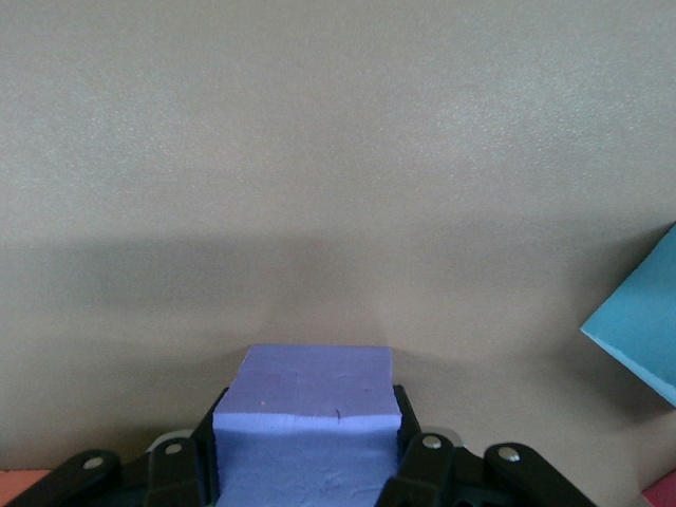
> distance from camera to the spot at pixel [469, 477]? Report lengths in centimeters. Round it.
10
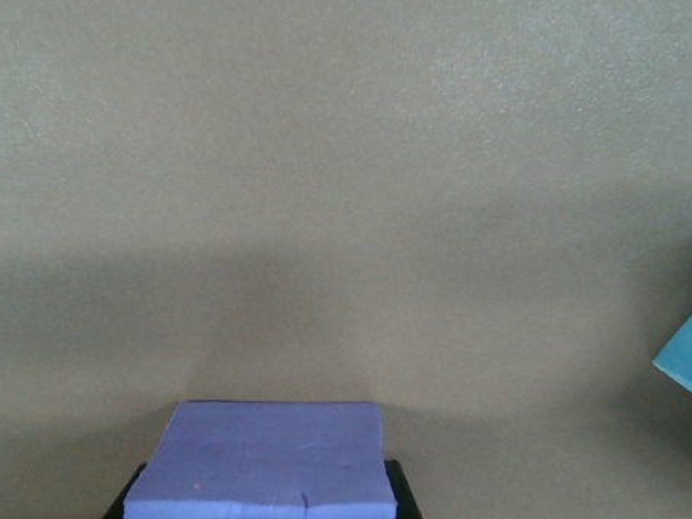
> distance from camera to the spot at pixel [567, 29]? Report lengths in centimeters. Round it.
17
